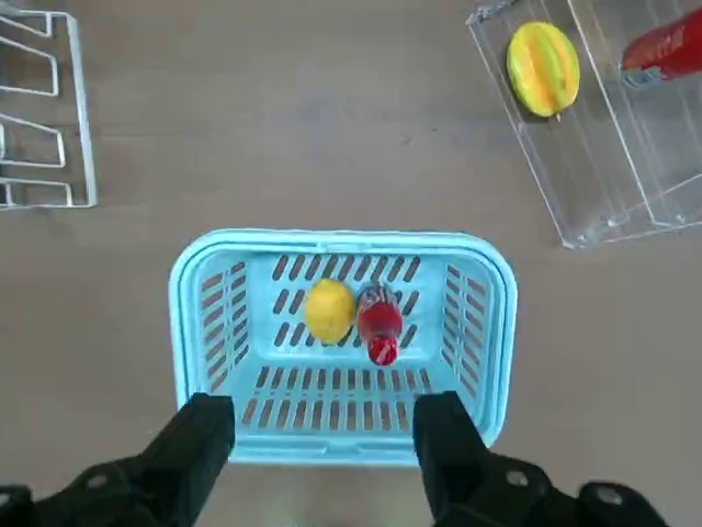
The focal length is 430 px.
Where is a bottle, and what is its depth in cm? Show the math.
Location: (378, 318)
Edge pixels: (357, 323), (402, 323)
Apparent size = 402 - 357 = 45 px
Real size ≈ 4.8 cm
Distance = focal length * real size / apparent size = 430 * 4.8 / 45 = 45.9 cm
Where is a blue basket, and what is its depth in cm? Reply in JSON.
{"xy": [313, 403], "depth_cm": 49.3}
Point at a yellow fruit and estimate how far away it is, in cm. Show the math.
Location: (542, 57)
Edge pixels: (543, 22), (543, 116)
Apparent size = 116 - 22 = 94 px
Real size ≈ 9.8 cm
Distance = focal length * real size / apparent size = 430 * 9.8 / 94 = 44.8 cm
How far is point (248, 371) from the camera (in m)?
0.54
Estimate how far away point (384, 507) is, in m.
0.64
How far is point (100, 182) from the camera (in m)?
0.54
